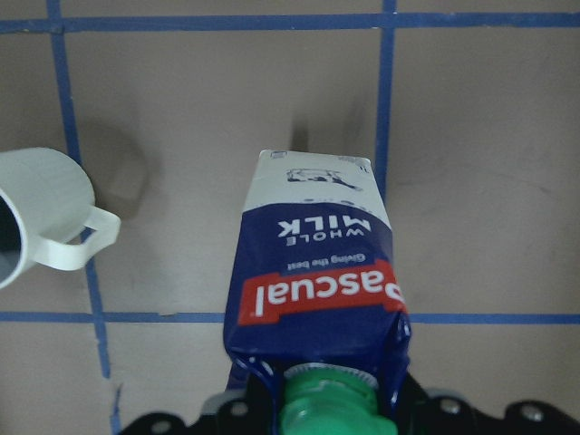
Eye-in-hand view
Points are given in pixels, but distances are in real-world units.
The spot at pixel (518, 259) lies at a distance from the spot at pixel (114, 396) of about 38.5 centimetres.
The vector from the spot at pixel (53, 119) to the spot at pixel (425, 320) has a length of 34.7 centimetres.
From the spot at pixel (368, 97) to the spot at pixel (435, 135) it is 6.0 centimetres.
